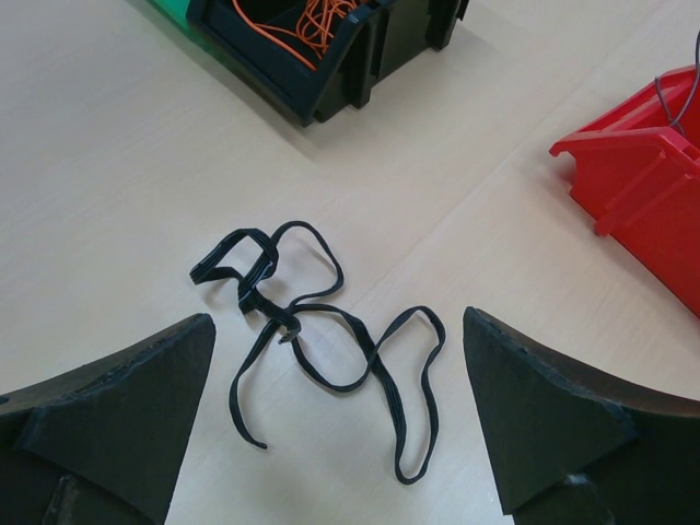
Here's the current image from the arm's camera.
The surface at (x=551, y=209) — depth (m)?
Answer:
0.278 m
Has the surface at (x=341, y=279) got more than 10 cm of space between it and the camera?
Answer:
yes
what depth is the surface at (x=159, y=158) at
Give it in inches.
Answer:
10.9 in
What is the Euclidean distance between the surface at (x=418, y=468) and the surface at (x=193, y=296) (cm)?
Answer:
14.9 cm
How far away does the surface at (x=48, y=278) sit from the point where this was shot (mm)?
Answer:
239 mm
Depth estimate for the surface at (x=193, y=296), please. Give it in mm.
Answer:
240 mm
